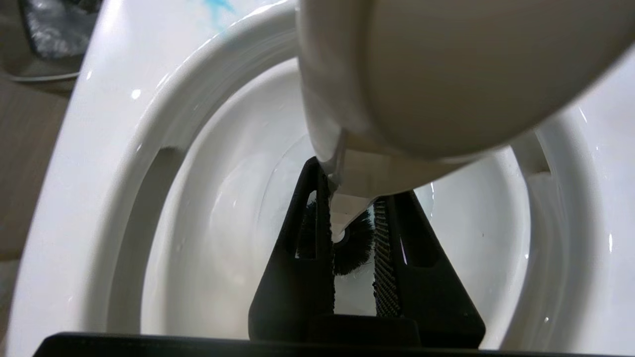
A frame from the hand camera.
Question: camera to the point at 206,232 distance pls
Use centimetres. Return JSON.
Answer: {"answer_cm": 29.2}

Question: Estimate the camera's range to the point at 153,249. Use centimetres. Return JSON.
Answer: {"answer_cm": 24.9}

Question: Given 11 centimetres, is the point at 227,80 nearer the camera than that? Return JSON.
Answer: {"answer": false}

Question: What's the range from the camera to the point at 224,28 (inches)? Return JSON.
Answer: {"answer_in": 7.2}

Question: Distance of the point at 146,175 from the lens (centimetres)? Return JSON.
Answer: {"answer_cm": 21.2}

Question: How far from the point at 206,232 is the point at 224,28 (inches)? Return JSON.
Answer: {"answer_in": 7.1}

